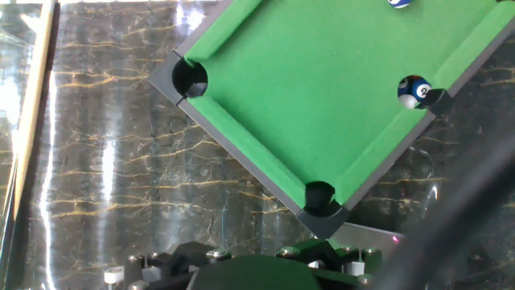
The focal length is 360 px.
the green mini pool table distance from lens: 0.369 m
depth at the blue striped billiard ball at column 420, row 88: 0.395 m
